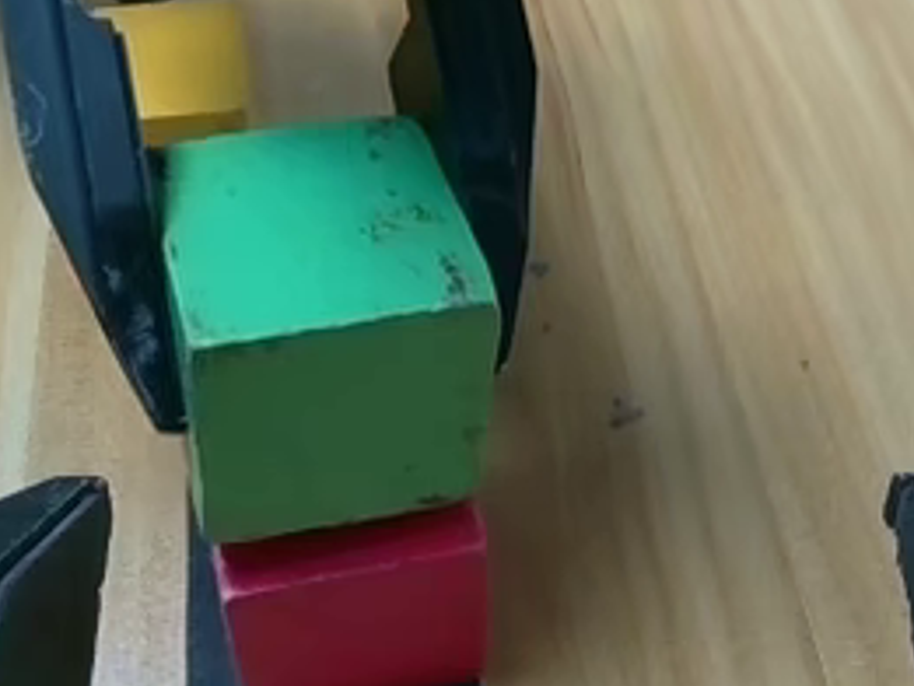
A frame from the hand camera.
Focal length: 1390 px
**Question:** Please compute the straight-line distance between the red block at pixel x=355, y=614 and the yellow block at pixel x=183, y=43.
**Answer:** 13.9 centimeters

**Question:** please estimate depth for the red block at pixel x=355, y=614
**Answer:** 21.2 centimeters

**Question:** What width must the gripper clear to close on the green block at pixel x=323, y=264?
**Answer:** 4.0 centimeters

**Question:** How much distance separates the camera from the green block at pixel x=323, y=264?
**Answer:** 18.0 centimeters

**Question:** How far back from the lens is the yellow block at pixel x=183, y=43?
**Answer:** 28.8 centimeters

